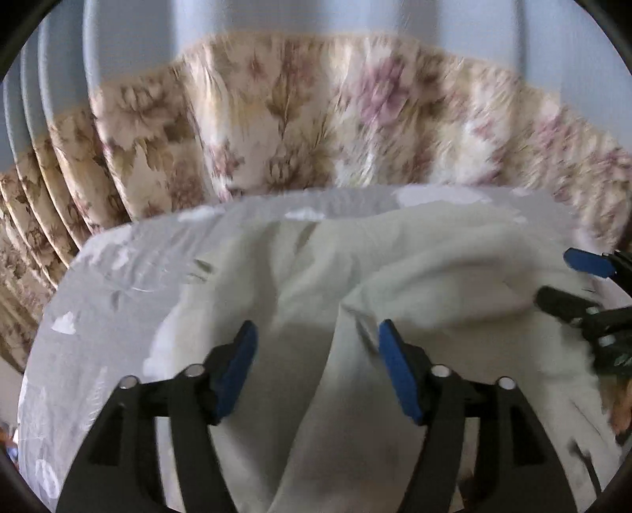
What is the distance between the camera and the spot at pixel (306,82)?
Options: 13.0 inches | 7.7 inches | 4.5 inches
=> 13.0 inches
Please tell me the depth of the spot at pixel (132,348) as seen from the camera.
Options: 3.4 inches | 6.6 inches
=> 6.6 inches
Looking at this photo, what's the depth of the spot at pixel (430,189)?
Options: 6.6 inches | 13.4 inches
=> 13.4 inches
Which one is closer to the lens, the spot at pixel (418,268) or the spot at pixel (196,231), in this image?
Options: the spot at pixel (418,268) | the spot at pixel (196,231)
=> the spot at pixel (418,268)
How far does the camera sit from the spot at pixel (451,281)?
Options: 7.9 inches | 3.8 inches | 5.4 inches
=> 5.4 inches
please estimate depth for the spot at pixel (336,130)
Options: 15.6 inches | 25.9 inches | 43.2 inches
=> 15.6 inches
Distance from the spot at pixel (451,281) to the spot at pixel (306,82)?
Options: 15.1 inches | 22.4 inches | 10.1 inches | 6.8 inches
=> 15.1 inches
